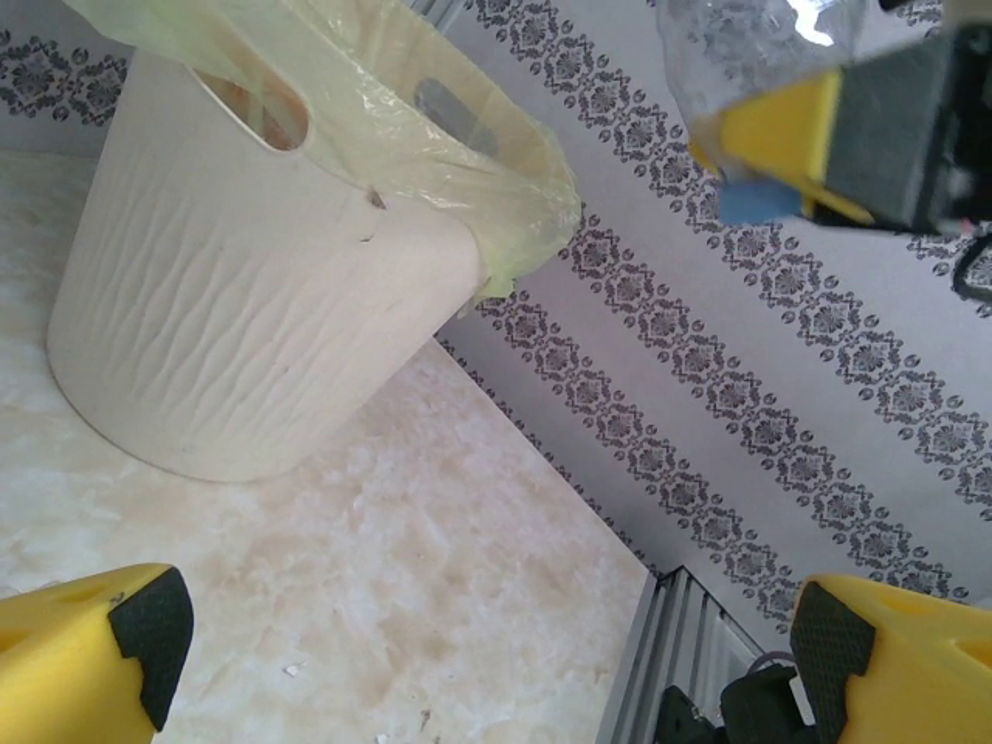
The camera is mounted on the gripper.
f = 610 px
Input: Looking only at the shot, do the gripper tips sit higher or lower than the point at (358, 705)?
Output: higher
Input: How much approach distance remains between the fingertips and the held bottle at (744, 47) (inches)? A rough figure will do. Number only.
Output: 8
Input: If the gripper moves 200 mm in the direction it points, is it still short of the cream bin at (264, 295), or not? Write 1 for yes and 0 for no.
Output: 1
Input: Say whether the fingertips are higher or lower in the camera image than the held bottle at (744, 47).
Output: lower
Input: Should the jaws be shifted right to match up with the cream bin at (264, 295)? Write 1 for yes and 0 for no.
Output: 0
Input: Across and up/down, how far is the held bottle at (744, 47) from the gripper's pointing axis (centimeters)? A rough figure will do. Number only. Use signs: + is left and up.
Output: -10, 8
